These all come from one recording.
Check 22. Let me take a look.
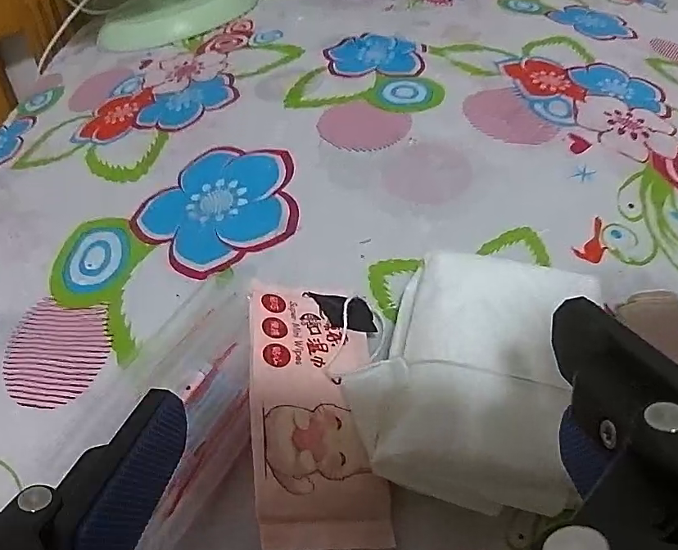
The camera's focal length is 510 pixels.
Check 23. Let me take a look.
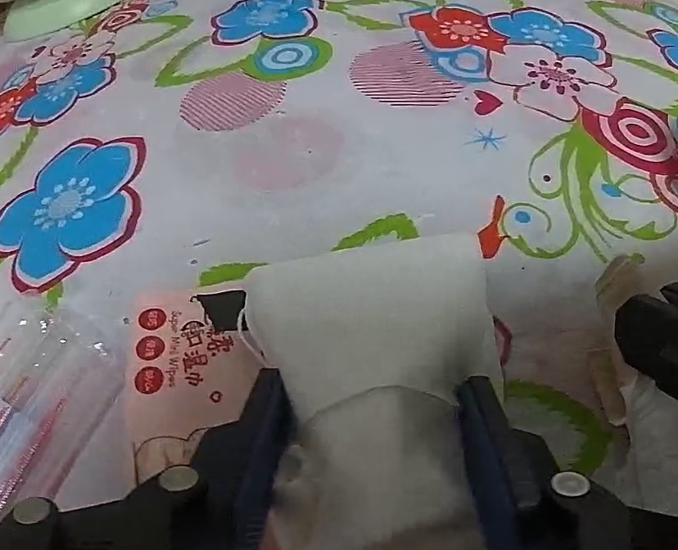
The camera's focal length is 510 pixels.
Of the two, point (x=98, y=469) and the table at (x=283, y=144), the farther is the table at (x=283, y=144).
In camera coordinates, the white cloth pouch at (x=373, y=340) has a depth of 11.3 centimetres.
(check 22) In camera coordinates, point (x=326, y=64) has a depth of 33.4 centimetres.
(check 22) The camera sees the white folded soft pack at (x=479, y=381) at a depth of 13.4 centimetres.
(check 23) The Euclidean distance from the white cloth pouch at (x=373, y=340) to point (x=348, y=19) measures 23.4 centimetres.
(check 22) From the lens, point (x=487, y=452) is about 12.2 centimetres away.
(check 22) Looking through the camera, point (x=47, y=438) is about 16.2 centimetres away.
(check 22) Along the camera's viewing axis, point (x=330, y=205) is 23.1 centimetres out.
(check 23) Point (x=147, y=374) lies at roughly 14.2 centimetres from the camera.
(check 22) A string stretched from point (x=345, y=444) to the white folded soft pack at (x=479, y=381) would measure 4.3 centimetres.
